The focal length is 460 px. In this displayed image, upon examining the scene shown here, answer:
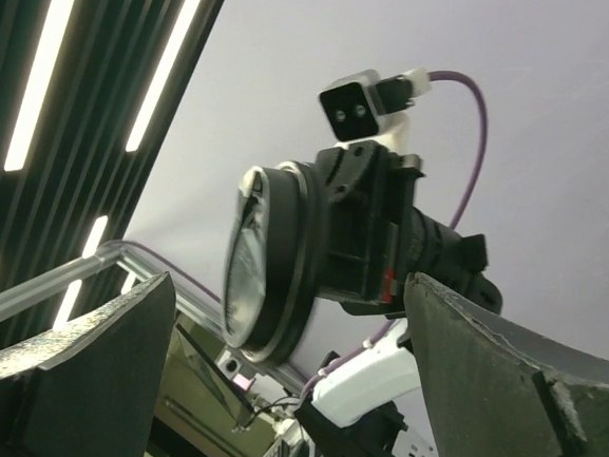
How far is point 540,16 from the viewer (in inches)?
25.60

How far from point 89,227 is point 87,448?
11.100 ft

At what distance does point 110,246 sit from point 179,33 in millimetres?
2660

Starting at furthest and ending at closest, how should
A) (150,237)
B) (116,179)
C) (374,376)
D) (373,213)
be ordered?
(116,179), (150,237), (374,376), (373,213)

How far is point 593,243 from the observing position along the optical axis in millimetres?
710

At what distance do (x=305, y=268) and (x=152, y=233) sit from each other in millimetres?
844

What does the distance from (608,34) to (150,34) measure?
2.780 meters

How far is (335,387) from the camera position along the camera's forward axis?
0.491 meters

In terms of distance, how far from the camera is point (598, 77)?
2.136 feet

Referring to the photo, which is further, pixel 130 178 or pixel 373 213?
pixel 130 178

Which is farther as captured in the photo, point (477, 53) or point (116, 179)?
point (116, 179)

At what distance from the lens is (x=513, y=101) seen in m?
0.689

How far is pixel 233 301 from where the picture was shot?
0.201 metres

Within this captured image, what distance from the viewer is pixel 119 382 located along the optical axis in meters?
0.102

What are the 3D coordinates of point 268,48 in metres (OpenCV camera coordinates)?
(-0.061, -0.305, 0.770)

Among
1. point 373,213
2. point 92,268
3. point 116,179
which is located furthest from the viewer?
point 116,179

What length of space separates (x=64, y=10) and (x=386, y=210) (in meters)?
2.596

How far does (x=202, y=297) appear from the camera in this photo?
3.097ft

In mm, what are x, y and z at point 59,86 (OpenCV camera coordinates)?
(-1328, -773, 2430)

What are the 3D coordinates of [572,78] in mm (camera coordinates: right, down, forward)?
(384, -215, 660)

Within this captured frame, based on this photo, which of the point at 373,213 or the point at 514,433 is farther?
the point at 373,213

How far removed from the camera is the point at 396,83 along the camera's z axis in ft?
1.025

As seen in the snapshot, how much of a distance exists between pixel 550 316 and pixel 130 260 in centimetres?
80.3
